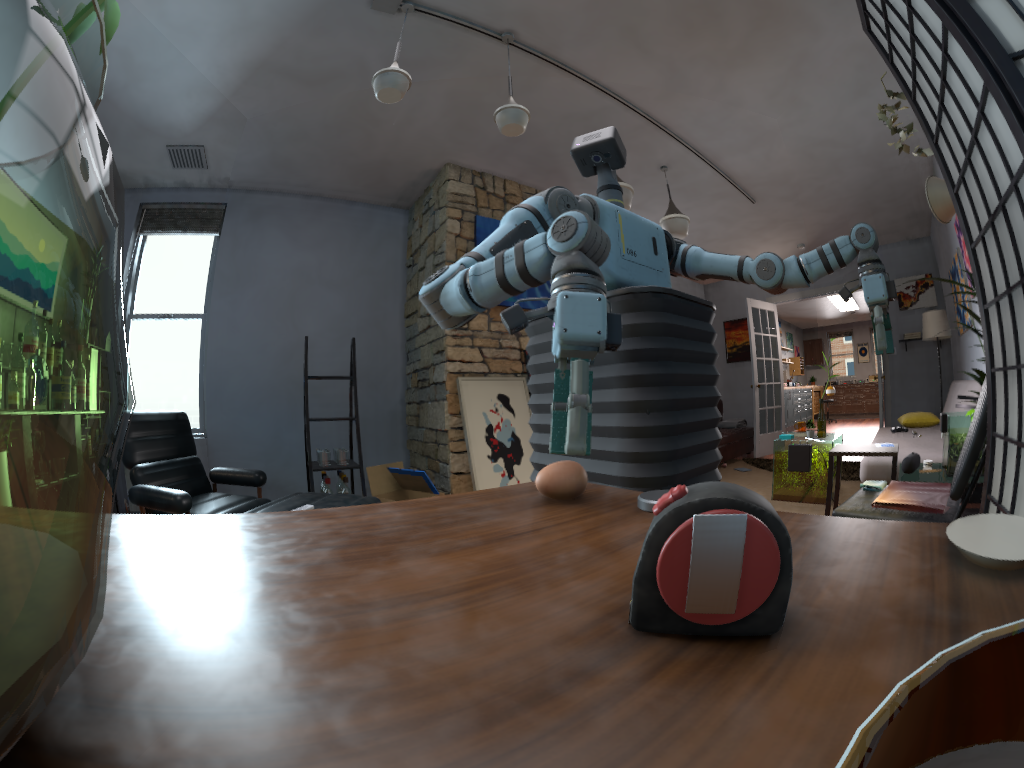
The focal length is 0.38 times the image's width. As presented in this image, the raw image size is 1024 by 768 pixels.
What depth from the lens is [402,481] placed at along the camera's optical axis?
222.7 centimetres

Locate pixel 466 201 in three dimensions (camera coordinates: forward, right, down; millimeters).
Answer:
(2517, -317, -1272)

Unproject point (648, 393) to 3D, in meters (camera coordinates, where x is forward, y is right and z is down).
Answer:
(0.642, 0.233, 0.016)

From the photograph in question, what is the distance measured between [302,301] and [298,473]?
1.291 metres

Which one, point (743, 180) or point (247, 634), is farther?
point (743, 180)

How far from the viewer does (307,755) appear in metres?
0.069

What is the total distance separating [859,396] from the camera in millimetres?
7236

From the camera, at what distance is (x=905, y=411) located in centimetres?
301.3

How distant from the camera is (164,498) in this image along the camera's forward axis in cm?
115.1

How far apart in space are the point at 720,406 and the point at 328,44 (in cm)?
567.7

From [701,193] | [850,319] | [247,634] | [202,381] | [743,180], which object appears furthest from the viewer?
[850,319]

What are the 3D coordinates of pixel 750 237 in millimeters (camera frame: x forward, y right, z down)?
(3653, 2700, -1658)

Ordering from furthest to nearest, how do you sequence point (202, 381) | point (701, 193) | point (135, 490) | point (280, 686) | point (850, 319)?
point (850, 319), point (701, 193), point (202, 381), point (135, 490), point (280, 686)

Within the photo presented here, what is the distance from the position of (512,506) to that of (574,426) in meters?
0.106

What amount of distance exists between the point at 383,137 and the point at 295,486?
8.253 feet

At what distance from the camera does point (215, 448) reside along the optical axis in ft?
7.270

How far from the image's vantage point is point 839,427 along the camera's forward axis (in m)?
6.174

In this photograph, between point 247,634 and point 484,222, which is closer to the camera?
point 247,634

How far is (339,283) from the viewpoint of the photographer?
2.803 m

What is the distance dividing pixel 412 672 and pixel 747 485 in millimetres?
3706

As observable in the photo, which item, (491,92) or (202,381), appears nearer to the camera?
(491,92)

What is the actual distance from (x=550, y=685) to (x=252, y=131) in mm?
2878

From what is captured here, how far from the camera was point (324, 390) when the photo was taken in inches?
106.68
